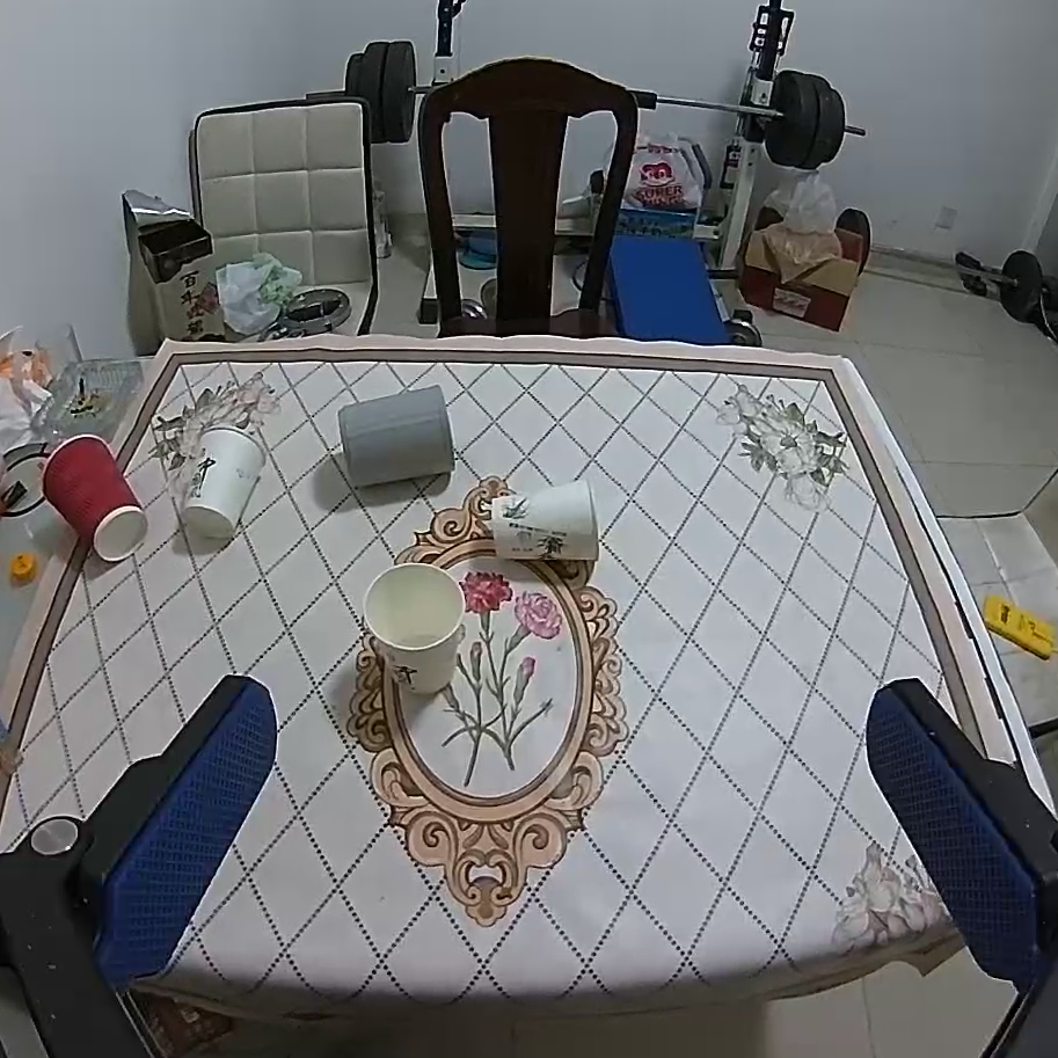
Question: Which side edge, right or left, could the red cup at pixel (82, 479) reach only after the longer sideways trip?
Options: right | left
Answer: right

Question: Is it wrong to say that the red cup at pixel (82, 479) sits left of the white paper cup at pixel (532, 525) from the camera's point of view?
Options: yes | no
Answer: no

